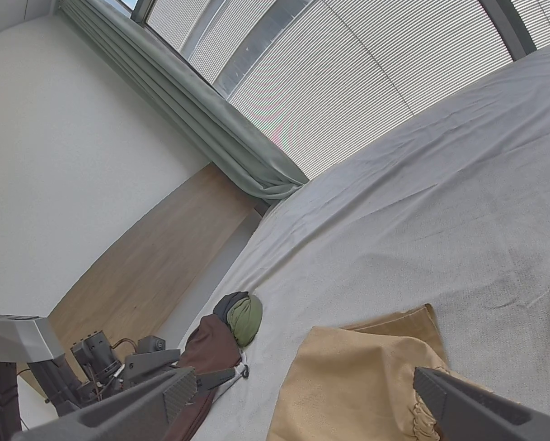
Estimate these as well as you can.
For pixel <195, 186> and pixel <339, 294>, whose distance to the camera is larger? Use a full sentence.
Ranking pixel <195, 186> and pixel <339, 294> by depth, the farther comes out as pixel <195, 186>.

For pixel <278, 428> and pixel <232, 56>, whose distance to the camera is larger? Use a full sentence.
Ranking pixel <278, 428> and pixel <232, 56> by depth, the farther comes out as pixel <232, 56>.

For pixel <130, 255> and pixel <346, 139>, whose distance to the camera is larger? Use a full sentence.
Ranking pixel <130, 255> and pixel <346, 139> by depth, the farther comes out as pixel <346, 139>.

Work out how far pixel <296, 312> is from the camera's viewpoint. Answer in mm. A rough figure will do. Use a full sentence.
Pixel <296, 312> appears at a camera distance of 444 millimetres.

Can you measure pixel <346, 139> to pixel <232, 56> in mm? A rough figure will do. Use a full sentence.
Taking depth into account, pixel <346, 139> and pixel <232, 56> are 778 millimetres apart.

dist pixel <296, 312> to pixel <339, 294> in mm? A rough figure will do. Use a full sentence.
Measured in 3D, the distance from pixel <296, 312> to pixel <339, 294> is 106 millimetres.

How long would a straight line from pixel <195, 186> to pixel <130, 255> be in mm? A rough figure will do. Use a full sentence.
The 3D distance between pixel <195, 186> and pixel <130, 255> comes to 530 millimetres.

